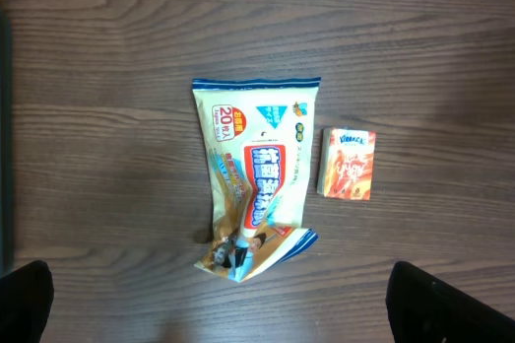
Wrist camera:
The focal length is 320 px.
Prompt: If you average the pixel positions of the snack pouch at [255, 111] and the orange packet at [345, 180], is the result to the right or left of the snack pouch at [255, 111]?
Response: right

Prompt: Suppose a toy car drives from the orange packet at [345, 180] straight to the photo's right side. Does it have to cross the middle of the photo?
Response: no

Prompt: In top-left-origin pixel coordinates, would checking whether the y of the snack pouch at [255, 111] exceeds the y of the orange packet at [345, 180] return true?
Response: no

